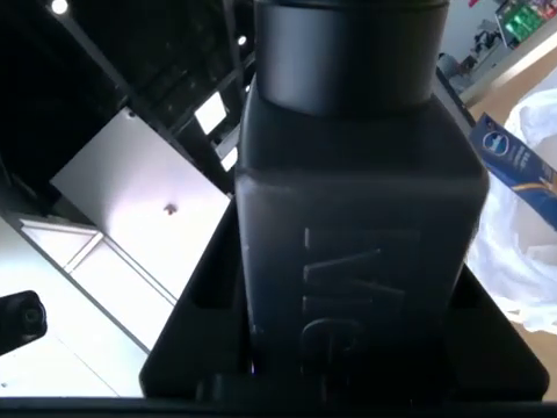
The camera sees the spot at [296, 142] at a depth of 0.2 feet.
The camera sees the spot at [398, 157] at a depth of 0.2 feet.
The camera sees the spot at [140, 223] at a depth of 13.4 feet.
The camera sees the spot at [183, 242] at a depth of 13.3 feet.
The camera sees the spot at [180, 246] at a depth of 13.3 feet.
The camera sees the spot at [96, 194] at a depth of 13.6 feet.
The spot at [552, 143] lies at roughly 1.6 feet from the camera.
